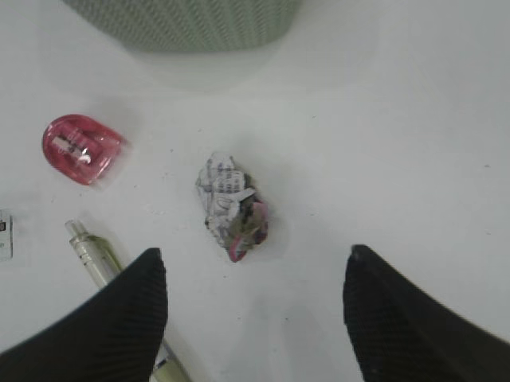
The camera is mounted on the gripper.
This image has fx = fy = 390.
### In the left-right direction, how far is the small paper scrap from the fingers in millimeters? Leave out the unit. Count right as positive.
-7

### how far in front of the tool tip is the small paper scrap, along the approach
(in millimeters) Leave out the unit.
72

